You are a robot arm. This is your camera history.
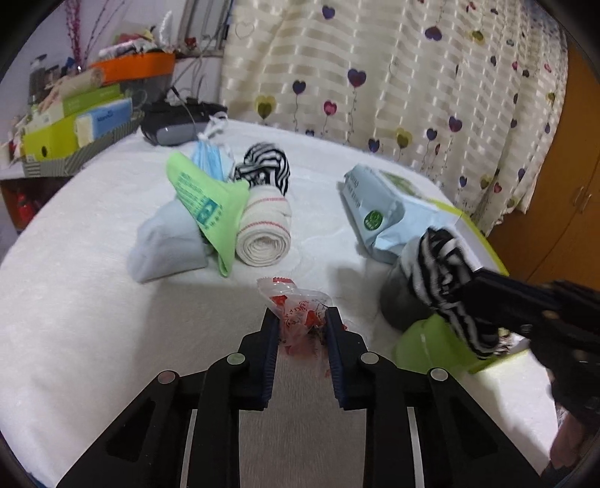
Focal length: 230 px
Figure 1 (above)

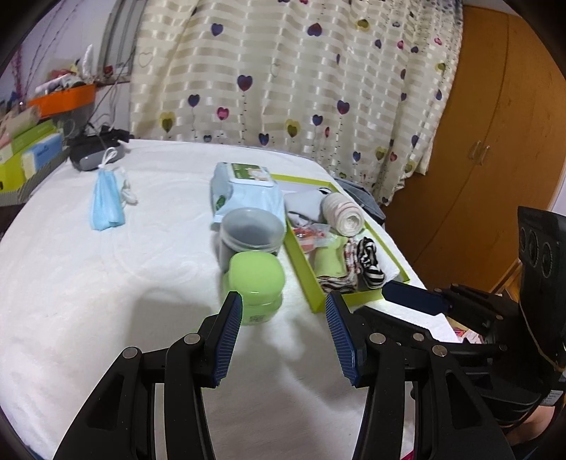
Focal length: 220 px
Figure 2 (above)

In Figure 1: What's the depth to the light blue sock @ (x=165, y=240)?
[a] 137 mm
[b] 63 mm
[a]
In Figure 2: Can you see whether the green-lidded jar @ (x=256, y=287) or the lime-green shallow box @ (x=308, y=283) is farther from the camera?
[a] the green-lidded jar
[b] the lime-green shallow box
[b]
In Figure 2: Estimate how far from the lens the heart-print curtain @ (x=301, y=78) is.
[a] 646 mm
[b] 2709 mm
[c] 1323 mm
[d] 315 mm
[a]
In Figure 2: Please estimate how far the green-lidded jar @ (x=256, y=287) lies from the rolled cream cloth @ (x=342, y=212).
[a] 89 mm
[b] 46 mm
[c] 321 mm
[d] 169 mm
[d]
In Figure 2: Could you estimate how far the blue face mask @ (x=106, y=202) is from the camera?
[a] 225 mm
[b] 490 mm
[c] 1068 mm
[a]
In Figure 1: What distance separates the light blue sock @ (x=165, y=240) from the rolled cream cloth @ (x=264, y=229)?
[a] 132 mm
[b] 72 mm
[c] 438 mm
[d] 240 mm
[b]
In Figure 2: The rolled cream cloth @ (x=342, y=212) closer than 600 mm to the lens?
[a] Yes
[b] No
[a]
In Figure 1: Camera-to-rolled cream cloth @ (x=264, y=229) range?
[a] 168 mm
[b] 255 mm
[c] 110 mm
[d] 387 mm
[a]
